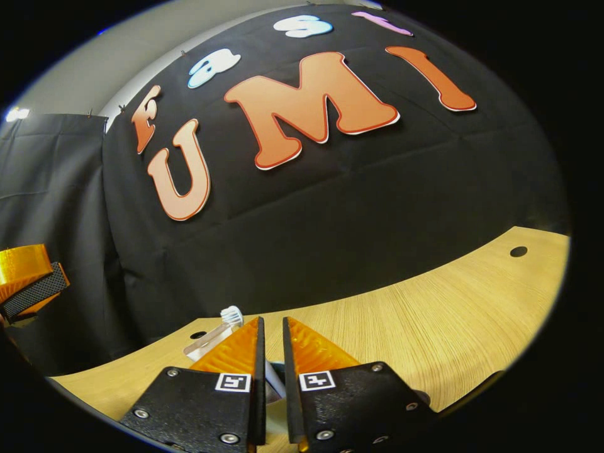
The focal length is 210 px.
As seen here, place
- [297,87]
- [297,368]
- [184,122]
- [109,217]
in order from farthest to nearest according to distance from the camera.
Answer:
1. [109,217]
2. [184,122]
3. [297,87]
4. [297,368]

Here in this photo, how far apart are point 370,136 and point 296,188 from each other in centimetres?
21.1

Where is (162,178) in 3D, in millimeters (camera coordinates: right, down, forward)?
(-454, -187, 540)

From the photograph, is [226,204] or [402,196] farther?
[226,204]

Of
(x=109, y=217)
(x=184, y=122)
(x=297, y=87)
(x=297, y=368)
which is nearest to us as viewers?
(x=297, y=368)

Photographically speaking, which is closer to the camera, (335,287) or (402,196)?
(402,196)

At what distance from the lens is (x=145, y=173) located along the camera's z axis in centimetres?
55.9

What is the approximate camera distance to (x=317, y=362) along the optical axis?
8.2 centimetres

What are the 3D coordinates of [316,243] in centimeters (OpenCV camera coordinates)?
(3.3, 4.2, 44.0)

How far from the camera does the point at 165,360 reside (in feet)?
0.888

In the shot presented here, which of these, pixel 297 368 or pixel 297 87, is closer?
pixel 297 368

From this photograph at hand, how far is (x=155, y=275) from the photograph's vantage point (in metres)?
0.573

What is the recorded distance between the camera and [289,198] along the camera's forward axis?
43.8 cm

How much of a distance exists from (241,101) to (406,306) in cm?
63.1

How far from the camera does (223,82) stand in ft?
1.415

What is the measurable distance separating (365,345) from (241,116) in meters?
0.599

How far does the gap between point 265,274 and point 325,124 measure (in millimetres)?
420

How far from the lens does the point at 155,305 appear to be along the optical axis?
565mm

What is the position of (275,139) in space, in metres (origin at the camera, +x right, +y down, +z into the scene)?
(-0.051, -0.223, 0.416)

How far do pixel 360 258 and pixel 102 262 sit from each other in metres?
0.870

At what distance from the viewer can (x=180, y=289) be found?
1.866 feet

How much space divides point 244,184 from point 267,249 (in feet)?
0.607

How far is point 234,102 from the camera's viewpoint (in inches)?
16.80
